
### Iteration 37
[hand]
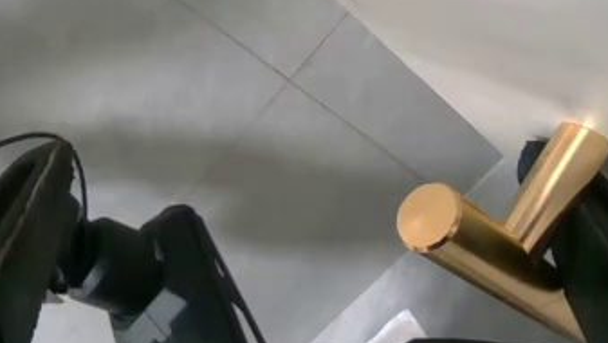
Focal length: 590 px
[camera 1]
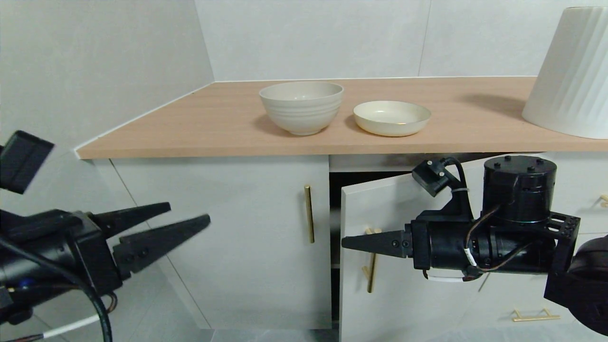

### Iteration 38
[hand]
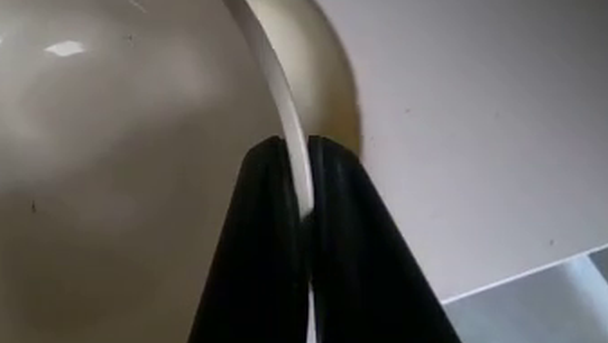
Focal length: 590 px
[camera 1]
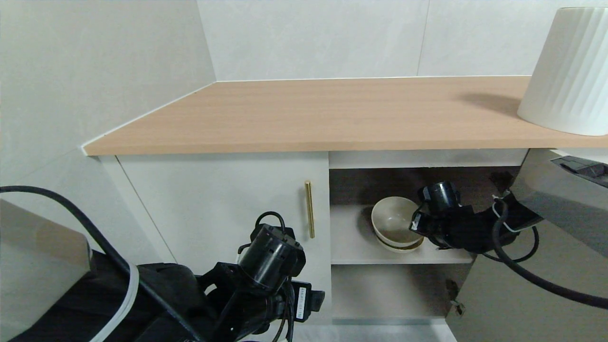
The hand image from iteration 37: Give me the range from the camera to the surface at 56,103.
628 millimeters

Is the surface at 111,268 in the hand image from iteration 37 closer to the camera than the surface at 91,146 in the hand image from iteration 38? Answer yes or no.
no

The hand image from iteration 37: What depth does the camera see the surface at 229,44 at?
645 millimeters

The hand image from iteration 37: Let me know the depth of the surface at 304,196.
830 millimeters

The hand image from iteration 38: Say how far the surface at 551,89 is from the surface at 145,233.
150 millimeters

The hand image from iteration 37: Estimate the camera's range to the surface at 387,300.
989 millimeters

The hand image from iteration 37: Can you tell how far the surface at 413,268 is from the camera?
976 millimeters

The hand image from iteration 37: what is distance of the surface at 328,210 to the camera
865 millimeters

